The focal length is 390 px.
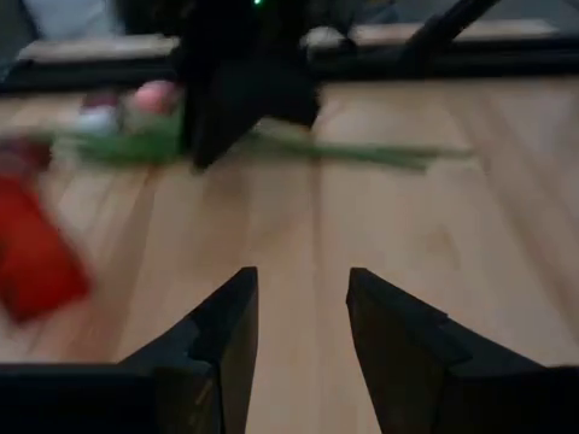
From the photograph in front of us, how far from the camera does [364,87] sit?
16.94 inches

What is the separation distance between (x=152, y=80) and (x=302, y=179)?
0.803 feet

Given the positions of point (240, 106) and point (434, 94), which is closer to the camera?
point (240, 106)

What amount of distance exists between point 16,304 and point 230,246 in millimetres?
130

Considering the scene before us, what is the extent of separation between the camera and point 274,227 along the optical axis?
278mm

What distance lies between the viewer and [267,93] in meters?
0.219

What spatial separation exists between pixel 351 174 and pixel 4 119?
0.380m

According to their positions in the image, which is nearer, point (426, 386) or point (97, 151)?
point (426, 386)

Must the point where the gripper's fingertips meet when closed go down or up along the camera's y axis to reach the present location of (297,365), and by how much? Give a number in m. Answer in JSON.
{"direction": "down", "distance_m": 0.058}

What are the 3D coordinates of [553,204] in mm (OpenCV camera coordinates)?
(188, -9, 285)

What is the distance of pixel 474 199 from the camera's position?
291 mm

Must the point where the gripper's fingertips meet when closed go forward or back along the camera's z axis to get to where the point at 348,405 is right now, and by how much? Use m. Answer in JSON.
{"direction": "forward", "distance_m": 0.078}

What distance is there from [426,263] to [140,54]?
425 mm

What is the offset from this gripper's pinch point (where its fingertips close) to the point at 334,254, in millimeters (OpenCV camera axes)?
(24, 5, 147)

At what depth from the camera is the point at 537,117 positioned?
371mm

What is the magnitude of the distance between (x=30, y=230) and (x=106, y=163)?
0.147 meters

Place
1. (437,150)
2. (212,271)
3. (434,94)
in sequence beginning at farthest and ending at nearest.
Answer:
(434,94)
(437,150)
(212,271)

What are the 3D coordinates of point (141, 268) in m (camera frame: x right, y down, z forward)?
(-0.098, 0.034, 0.253)

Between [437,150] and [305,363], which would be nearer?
[305,363]

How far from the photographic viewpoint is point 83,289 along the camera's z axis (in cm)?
23.5

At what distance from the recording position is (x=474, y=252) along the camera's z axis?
0.834 ft

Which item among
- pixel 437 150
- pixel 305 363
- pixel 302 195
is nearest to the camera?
pixel 305 363

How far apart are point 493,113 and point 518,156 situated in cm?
6.9

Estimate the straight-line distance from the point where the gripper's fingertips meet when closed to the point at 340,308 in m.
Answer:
0.125

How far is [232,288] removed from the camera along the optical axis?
89mm

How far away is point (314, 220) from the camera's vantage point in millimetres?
282

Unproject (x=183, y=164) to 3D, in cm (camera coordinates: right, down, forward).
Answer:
(-9.2, -4.6, 33.6)
